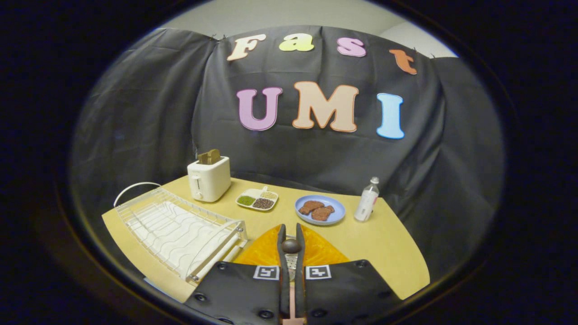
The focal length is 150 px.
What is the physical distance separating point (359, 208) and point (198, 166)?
2.172 ft

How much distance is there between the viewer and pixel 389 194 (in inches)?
30.57

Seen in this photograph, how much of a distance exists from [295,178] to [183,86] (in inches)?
46.94

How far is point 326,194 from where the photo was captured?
2.405ft

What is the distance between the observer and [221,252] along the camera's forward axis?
0.29m

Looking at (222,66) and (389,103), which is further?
(222,66)

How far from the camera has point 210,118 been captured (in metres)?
0.94

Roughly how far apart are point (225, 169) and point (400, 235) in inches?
32.32

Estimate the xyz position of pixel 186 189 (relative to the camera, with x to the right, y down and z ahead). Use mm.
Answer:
(-568, 129, 644)

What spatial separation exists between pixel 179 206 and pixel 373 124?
1068 millimetres

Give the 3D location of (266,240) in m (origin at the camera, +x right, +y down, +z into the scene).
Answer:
(-0.020, 0.067, 0.104)

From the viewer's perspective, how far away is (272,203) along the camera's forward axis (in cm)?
59.2

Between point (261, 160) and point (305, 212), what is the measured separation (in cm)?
54.2

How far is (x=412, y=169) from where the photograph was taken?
69.0cm

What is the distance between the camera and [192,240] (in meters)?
0.30

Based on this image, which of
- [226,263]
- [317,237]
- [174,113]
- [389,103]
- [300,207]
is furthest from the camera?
[174,113]

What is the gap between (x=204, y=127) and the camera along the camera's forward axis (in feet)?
3.18

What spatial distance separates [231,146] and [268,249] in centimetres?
99.5

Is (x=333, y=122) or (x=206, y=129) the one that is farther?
(x=206, y=129)

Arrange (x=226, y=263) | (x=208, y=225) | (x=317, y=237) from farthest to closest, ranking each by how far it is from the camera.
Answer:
(x=208, y=225), (x=317, y=237), (x=226, y=263)

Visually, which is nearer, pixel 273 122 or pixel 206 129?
pixel 273 122

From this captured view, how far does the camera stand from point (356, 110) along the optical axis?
0.73m

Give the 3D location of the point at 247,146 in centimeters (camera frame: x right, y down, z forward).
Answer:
(-29.1, -17.0, 94.1)
